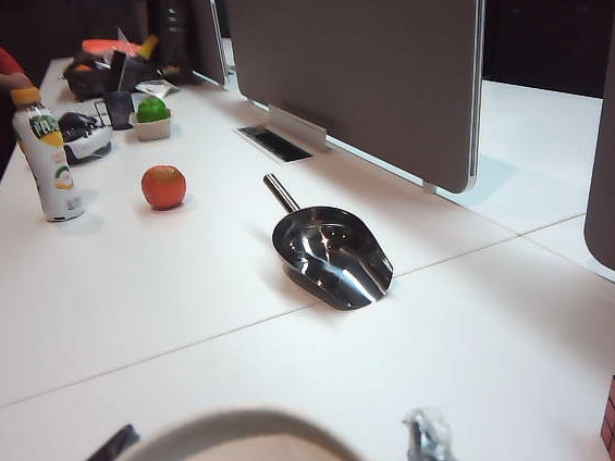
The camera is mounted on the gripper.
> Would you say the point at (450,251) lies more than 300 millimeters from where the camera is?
yes
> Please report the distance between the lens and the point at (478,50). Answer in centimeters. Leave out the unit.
62.9
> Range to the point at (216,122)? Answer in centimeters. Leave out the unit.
141.1
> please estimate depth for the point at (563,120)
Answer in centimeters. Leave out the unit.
119.5
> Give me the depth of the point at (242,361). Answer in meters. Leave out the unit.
0.484
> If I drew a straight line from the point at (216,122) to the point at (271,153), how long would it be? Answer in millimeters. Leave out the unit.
395
